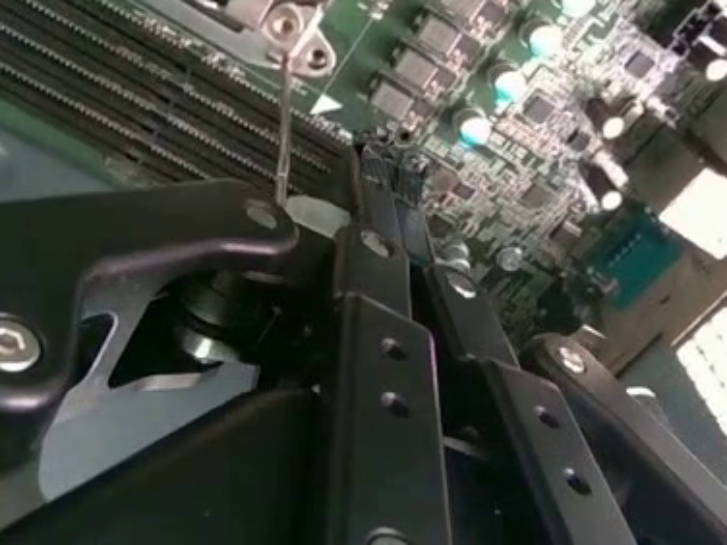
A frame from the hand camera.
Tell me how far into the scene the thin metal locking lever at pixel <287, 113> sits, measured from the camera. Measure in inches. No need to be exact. 8
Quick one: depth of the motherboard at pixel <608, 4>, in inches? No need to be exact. 8
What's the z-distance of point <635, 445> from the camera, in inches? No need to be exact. 4
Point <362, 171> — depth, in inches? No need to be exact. 6
